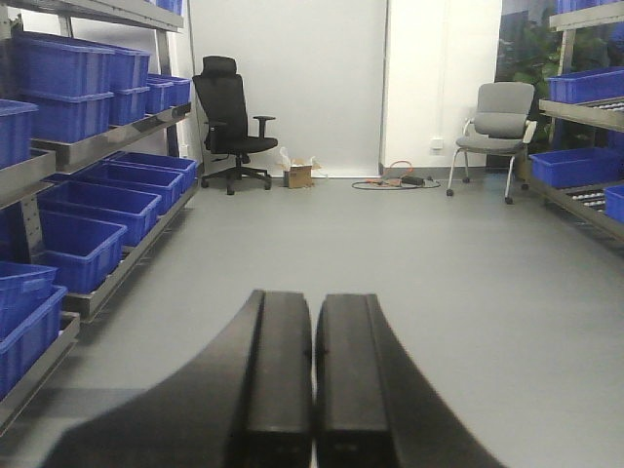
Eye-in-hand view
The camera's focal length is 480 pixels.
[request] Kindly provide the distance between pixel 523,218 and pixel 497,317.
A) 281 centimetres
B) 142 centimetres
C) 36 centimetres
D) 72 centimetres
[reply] B) 142 centimetres
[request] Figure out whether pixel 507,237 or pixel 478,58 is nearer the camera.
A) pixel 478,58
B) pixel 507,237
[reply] B) pixel 507,237
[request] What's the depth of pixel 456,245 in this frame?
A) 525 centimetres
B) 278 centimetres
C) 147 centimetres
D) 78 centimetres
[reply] B) 278 centimetres
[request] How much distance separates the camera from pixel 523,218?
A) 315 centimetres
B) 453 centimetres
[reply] A) 315 centimetres
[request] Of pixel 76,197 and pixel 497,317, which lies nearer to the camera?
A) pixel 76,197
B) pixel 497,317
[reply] B) pixel 497,317
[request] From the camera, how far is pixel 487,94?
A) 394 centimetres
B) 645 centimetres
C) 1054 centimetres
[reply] A) 394 centimetres
